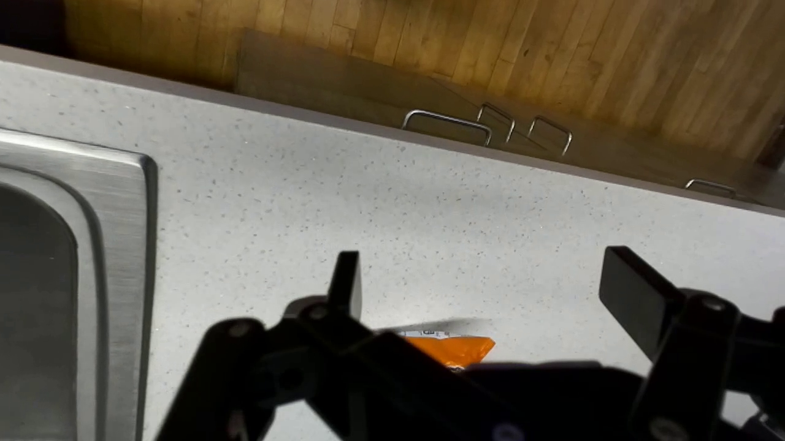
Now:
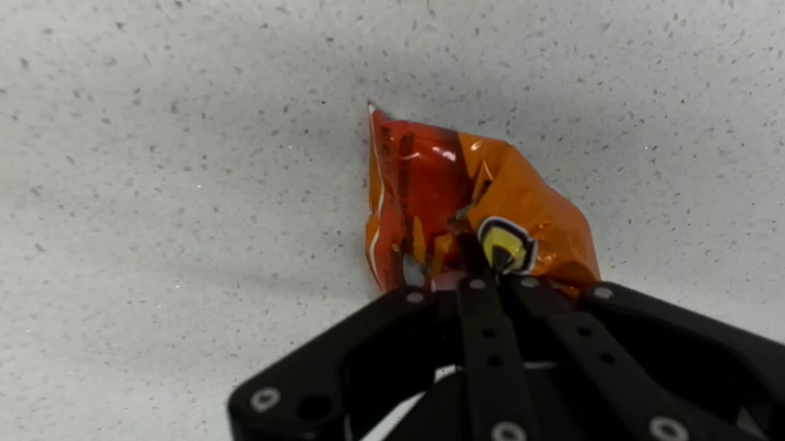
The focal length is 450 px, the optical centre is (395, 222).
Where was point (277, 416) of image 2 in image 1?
on the gripper
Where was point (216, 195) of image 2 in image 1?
hidden
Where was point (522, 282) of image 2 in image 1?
on the gripper
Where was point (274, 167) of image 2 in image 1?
hidden
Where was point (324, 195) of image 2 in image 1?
hidden
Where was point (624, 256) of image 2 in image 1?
hidden
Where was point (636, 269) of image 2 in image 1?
hidden
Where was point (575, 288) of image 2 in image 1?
on the gripper
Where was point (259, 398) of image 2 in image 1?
on the gripper
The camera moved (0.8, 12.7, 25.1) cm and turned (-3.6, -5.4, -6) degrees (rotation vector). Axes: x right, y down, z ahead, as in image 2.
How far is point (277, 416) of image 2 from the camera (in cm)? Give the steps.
Same point in image 1: it moves with the camera, so can't triangulate
Depth by eye ≈ 8.2 cm
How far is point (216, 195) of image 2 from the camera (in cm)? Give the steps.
Same point in image 1: hidden, so can't triangulate
Depth by eye ≈ 19.5 cm
